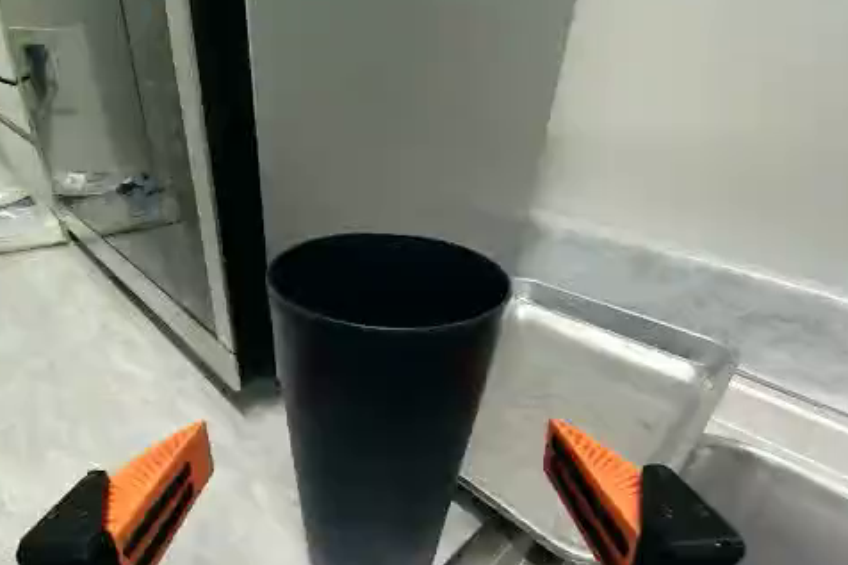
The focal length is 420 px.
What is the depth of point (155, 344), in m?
0.400
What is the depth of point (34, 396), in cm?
33.0
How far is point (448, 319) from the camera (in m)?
0.187
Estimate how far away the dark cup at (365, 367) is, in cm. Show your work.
Actual size ≈ 16.2 cm
Edges: (313, 564), (401, 235)
Size in pixels = √((401 - 313)² + (564 - 235)²) = 341 px
Depth = focal length · actual size / size in pixels = 420 · 16.2 / 341 = 20.0 cm
